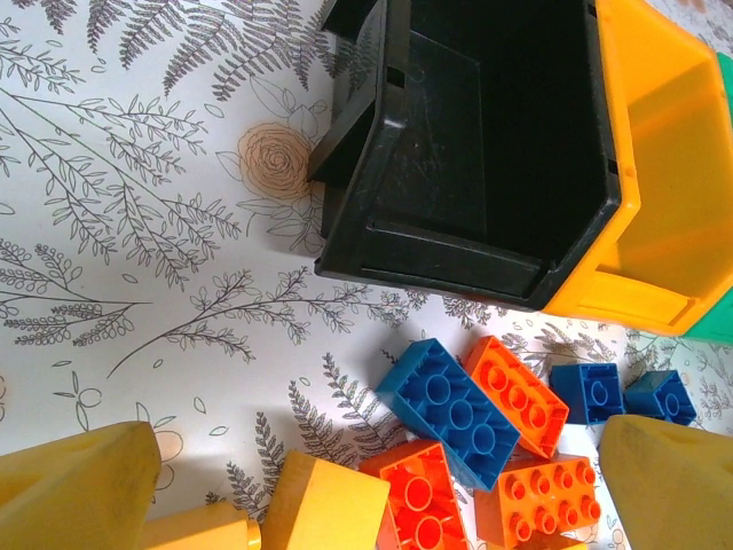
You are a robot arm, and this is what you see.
Seen from the camera, would moving rightward make the gripper's sideways miss of the yellow brick at (218, 526) worse?
a) no
b) yes
Answer: b
In a horizontally flipped copy of this photo, which side of the blue brick at (431, 394) would the yellow brick at (218, 526) be on: left or right?
a) right
b) left
Answer: a
With two side-by-side cameras at this spot, which would have the bigger pixel offset between views: the yellow brick at (218, 526) or the blue brick at (431, 394)?
a) the blue brick
b) the yellow brick
Answer: b
